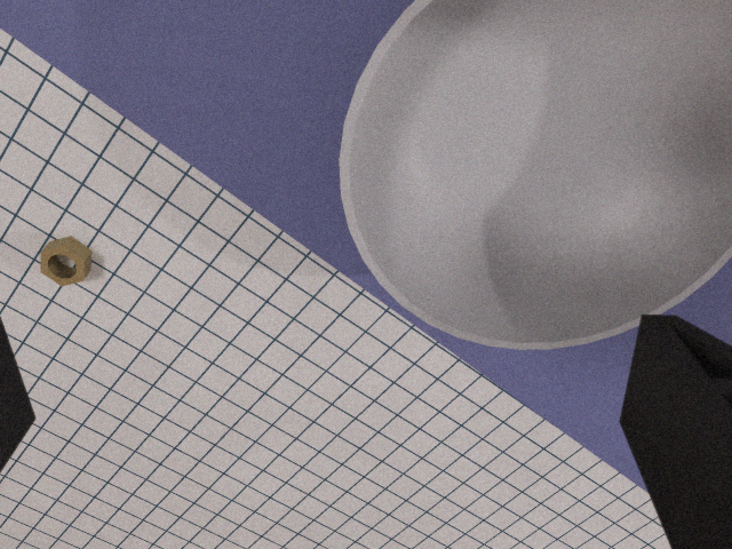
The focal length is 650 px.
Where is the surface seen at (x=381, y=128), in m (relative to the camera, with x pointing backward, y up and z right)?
(-0.211, 0.047, 0.005)

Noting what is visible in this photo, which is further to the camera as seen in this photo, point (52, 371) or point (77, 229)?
point (52, 371)

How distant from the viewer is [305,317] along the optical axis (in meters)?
0.272

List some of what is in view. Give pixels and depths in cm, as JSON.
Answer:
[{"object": "bowl", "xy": [543, 164], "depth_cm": 23.3}, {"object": "nut", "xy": [61, 270], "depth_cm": 25.5}]

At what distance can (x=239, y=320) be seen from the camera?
0.273 meters

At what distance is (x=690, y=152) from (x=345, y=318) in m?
0.142

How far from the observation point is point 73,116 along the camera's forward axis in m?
0.228

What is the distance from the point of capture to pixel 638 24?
0.667 ft

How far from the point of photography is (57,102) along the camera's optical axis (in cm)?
22.5

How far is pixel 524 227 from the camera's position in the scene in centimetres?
24.6

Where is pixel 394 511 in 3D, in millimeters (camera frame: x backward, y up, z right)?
(-335, -121, 14)

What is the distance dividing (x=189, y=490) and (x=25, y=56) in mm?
211

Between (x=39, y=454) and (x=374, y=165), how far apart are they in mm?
222

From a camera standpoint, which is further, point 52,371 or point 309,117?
point 52,371

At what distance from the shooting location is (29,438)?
307 millimetres

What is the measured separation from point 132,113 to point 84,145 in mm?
23

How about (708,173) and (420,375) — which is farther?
(420,375)

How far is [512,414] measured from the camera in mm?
301
